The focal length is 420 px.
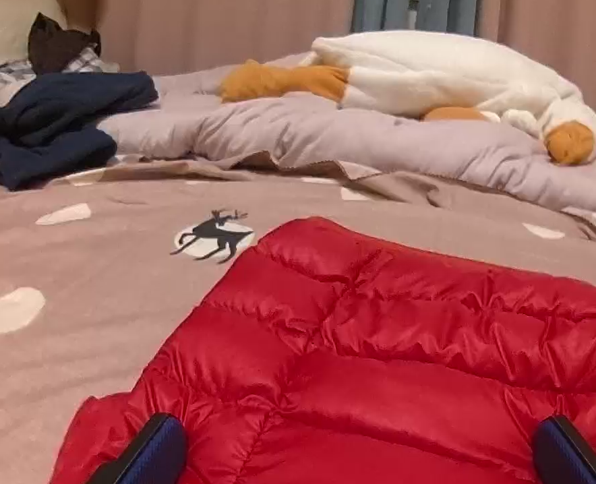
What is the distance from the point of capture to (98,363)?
20.6 centimetres

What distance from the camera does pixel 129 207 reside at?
42.3 cm

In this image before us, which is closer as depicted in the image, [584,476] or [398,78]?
[584,476]

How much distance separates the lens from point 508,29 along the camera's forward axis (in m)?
1.07

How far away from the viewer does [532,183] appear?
447 millimetres

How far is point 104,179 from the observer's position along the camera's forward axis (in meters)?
0.53

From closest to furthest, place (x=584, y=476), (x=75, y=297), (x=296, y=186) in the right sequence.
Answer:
(x=584, y=476), (x=75, y=297), (x=296, y=186)

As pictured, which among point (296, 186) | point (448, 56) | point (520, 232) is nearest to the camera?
point (520, 232)

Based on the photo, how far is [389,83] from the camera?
2.104 ft

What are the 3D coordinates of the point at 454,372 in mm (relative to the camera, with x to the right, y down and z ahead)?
(45, 38, 111)

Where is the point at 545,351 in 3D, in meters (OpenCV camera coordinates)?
(0.077, 0.033, 0.109)

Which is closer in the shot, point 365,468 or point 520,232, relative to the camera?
point 365,468

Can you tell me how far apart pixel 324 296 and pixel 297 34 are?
133.6 cm

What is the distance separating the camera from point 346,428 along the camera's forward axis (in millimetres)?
98

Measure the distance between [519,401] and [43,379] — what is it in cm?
22.7

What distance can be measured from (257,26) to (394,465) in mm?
1457

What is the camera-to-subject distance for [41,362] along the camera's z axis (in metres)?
0.20

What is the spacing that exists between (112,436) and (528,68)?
833 millimetres

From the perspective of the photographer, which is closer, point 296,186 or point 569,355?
point 569,355

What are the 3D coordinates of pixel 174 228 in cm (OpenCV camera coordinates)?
(-11.4, -1.4, 37.4)

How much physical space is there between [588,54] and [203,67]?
1.30 m

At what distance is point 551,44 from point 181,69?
4.125 feet

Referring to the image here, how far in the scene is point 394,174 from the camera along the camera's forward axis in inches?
17.75
